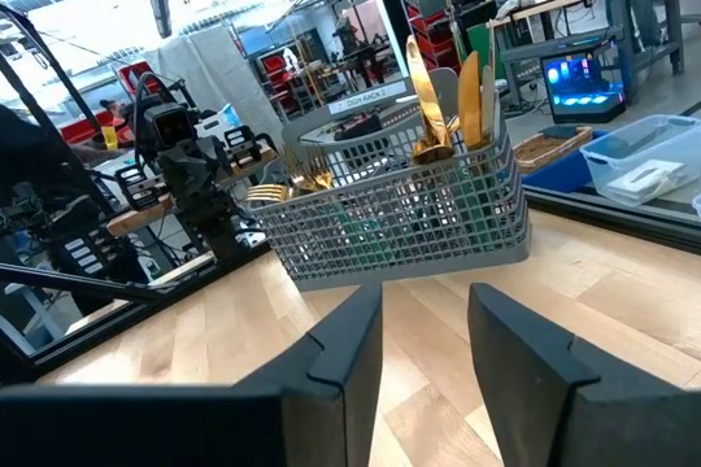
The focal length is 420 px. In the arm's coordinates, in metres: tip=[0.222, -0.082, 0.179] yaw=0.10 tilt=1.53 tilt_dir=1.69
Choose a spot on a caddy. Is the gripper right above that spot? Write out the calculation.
Caddy: pixel (403, 214)
Where the gripper would land: below the image
Gap right in the image ≈ -0.032 m
Gap up in the image ≈ 0.326 m
Image right, in the arm's axes = (cos(yaw), sin(yaw)) = (cos(0.10), sin(0.10)) = (0.995, 0.100)
Image up, in the arm's axes = (-sin(yaw), cos(yaw)) = (-0.100, 0.995)
Move = gap right × image right + gap up × image up = -0.032 × (0.995, 0.100) + 0.326 × (-0.100, 0.995) = (-0.064, 0.321) m
Goal = tip + move = (0.222, -0.082) + (-0.064, 0.321) = (0.158, 0.239) m
Distance to move = √((-0.064)² + 0.321²) = 0.327 m
Lined up (within 0.02 m)? 0.327 ≥ 0.02, so no
